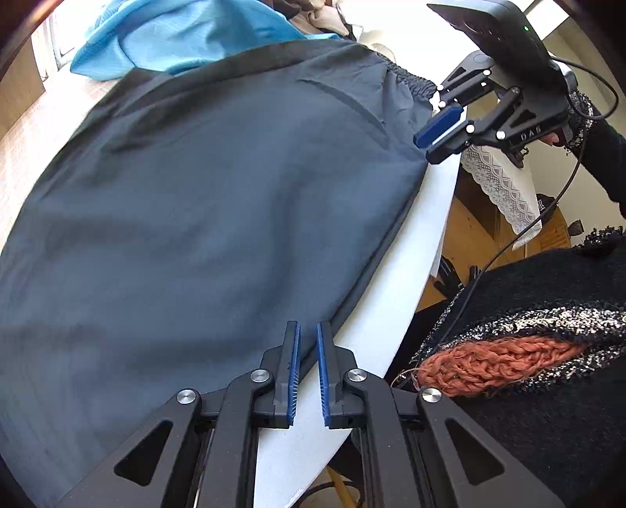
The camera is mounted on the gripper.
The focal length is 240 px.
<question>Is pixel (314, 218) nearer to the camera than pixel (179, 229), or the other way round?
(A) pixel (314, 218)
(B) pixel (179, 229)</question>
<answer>(B)</answer>
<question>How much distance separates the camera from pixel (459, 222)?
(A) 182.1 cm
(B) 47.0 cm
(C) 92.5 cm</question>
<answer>(C)</answer>
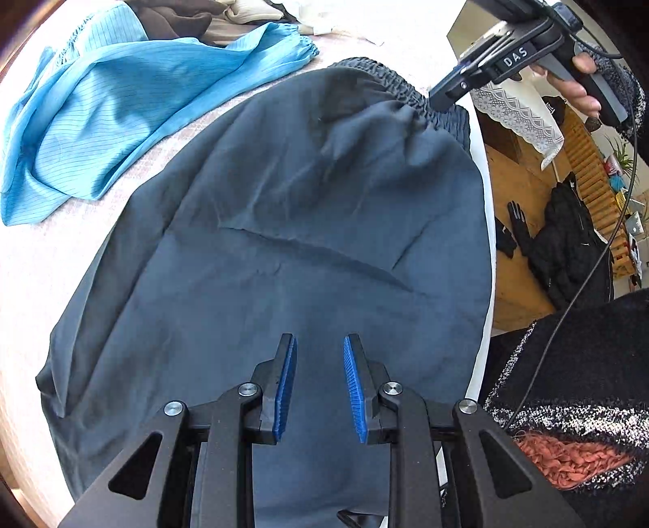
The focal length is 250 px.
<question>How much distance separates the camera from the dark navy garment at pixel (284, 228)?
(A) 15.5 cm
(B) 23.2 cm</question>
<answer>(A)</answer>
